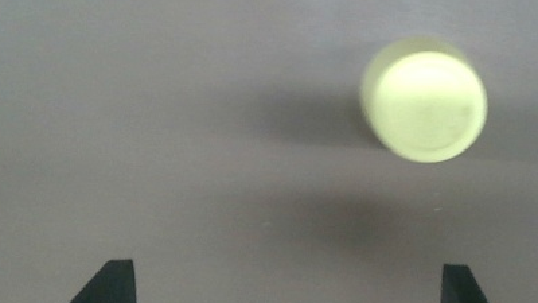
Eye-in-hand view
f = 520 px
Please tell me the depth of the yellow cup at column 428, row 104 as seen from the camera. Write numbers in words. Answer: Twenty-six centimetres
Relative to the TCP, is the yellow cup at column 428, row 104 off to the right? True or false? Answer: True
